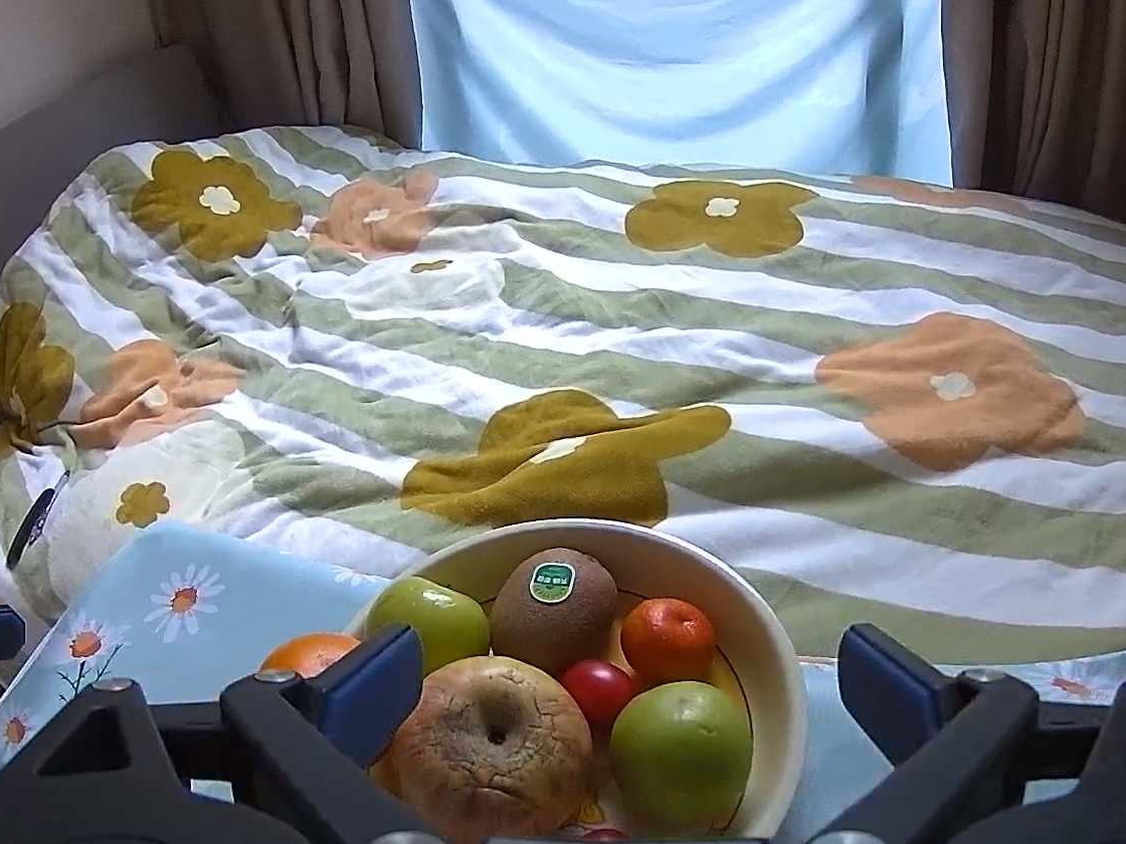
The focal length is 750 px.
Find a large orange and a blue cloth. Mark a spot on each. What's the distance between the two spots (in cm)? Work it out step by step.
Large orange: pixel (669, 639), depth ~ 29.4 cm
Blue cloth: pixel (736, 13), depth ~ 126.6 cm
Offset in the image plane ~ 95.8 cm
Depth offset = 126.6 - 29.4 = 97.2 cm
Distance = sqrt(offset in the image plane**2 + depth offset**2) = sqrt(95.8**2 + 97.2**2) = 136.5 cm
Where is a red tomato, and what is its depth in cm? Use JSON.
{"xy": [596, 684], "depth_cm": 28.2}
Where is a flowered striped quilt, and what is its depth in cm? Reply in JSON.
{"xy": [976, 426], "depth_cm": 67.8}
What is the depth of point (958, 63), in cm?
110.9
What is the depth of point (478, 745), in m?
0.236
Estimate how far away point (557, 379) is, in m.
0.823
